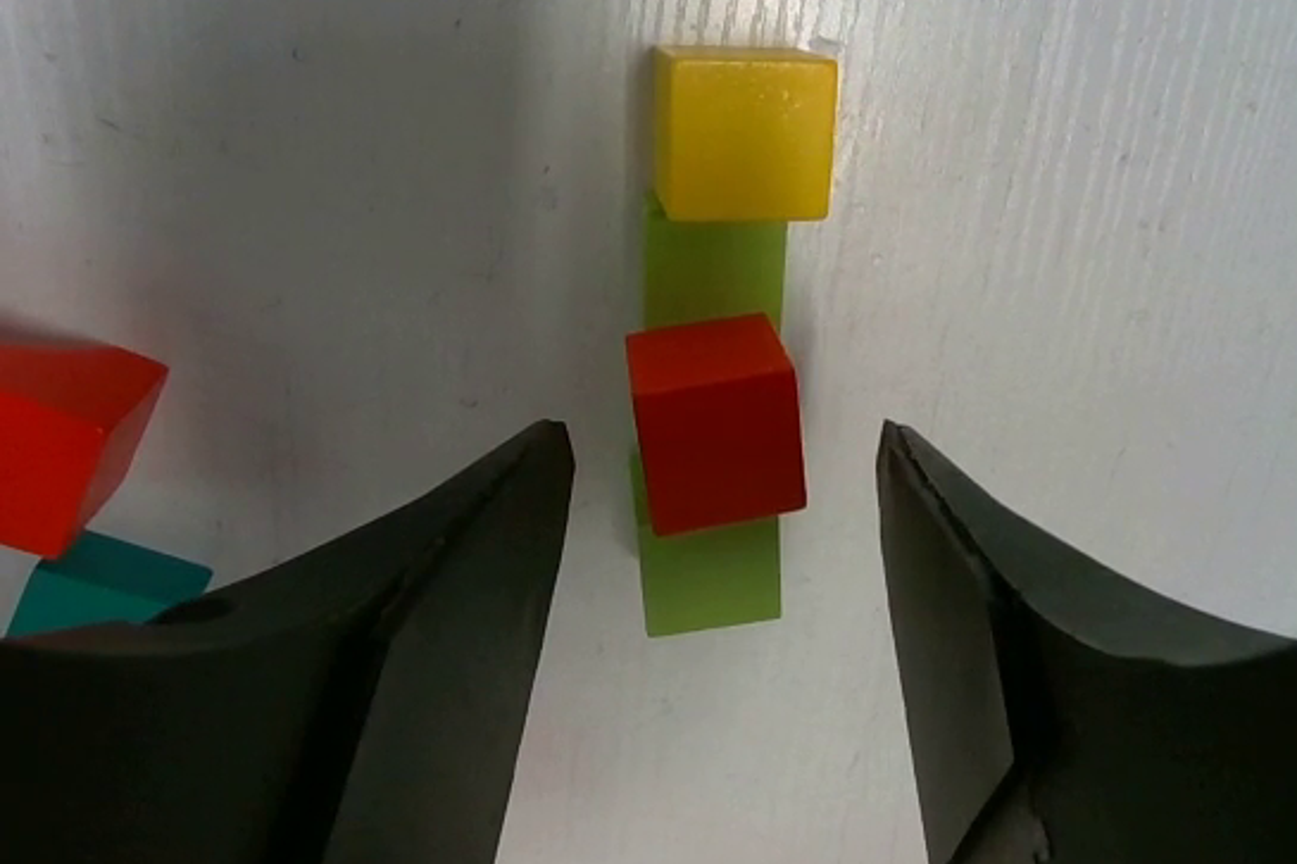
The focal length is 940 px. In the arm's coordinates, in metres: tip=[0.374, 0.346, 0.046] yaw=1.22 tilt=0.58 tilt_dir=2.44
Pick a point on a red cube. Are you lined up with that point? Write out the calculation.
Red cube: at (710, 384)
Spot straight below the gripper: (723, 443)
Offset right in the picture ≈ -0.003 m
Offset up in the picture ≈ 0.013 m
Picture right, in the arm's axes = (cos(yaw), sin(yaw)) = (cos(1.22), sin(1.22)) = (0.344, 0.939)
Picture up, in the arm's axes = (-sin(yaw), cos(yaw)) = (-0.939, 0.344)
Move = offset right × picture right + offset up × picture up = -0.003 × (0.344, 0.939) + 0.013 × (-0.939, 0.344) = (-0.013, 0.002) m
Target = tip + move = (0.374, 0.346) + (-0.013, 0.002) = (0.361, 0.348) m
Length of the move = √((-0.013)² + 0.002²) = 0.013 m
Lined up (within 0.02 m)? 0.013 < 0.02, so yes
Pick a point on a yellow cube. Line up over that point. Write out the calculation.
Yellow cube: at (743, 113)
Spot straight below the gripper: (723, 443)
Offset right in the picture ≈ 0.005 m
Offset up in the picture ≈ 0.052 m
Picture right, in the arm's axes = (cos(yaw), sin(yaw)) = (cos(1.22), sin(1.22)) = (0.344, 0.939)
Picture up, in the arm's axes = (-sin(yaw), cos(yaw)) = (-0.939, 0.344)
Move = offset right × picture right + offset up × picture up = 0.005 × (0.344, 0.939) + 0.052 × (-0.939, 0.344) = (-0.047, 0.023) m
Target = tip + move = (0.374, 0.346) + (-0.047, 0.023) = (0.327, 0.369) m
Length of the move = √((-0.047)² + 0.023²) = 0.052 m
Lined up before the move (within 0.02 m)? 0.052 ≥ 0.02, so no
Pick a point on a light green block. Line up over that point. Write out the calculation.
Light green block: at (717, 577)
Spot straight below the gripper: (723, 443)
Offset right in the picture ≈ 0.000 m
Offset up in the picture ≈ -0.030 m
Picture right, in the arm's axes = (cos(yaw), sin(yaw)) = (cos(1.22), sin(1.22)) = (0.344, 0.939)
Picture up, in the arm's axes = (-sin(yaw), cos(yaw)) = (-0.939, 0.344)
Move = offset right × picture right + offset up × picture up = 0.000 × (0.344, 0.939) + (-0.030) × (-0.939, 0.344) = (0.028, -0.010) m
Target = tip + move = (0.374, 0.346) + (0.028, -0.010) = (0.402, 0.336) m
Length of the move = √(0.028² + (-0.010)²) = 0.030 m
Lined up before the move (within 0.02 m)? 0.030 ≥ 0.02, so no
